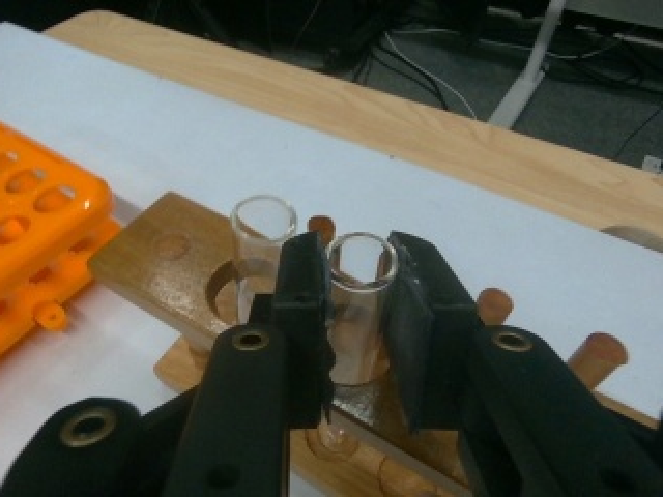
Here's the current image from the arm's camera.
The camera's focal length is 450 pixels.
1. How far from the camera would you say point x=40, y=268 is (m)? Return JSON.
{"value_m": 0.182}
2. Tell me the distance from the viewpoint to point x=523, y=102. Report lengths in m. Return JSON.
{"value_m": 1.425}
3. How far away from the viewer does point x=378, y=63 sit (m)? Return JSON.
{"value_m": 1.633}
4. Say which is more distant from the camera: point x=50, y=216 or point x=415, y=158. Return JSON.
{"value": "point x=415, y=158"}
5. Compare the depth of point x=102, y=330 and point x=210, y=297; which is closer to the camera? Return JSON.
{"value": "point x=210, y=297"}
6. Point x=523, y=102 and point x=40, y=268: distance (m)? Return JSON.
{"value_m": 1.507}
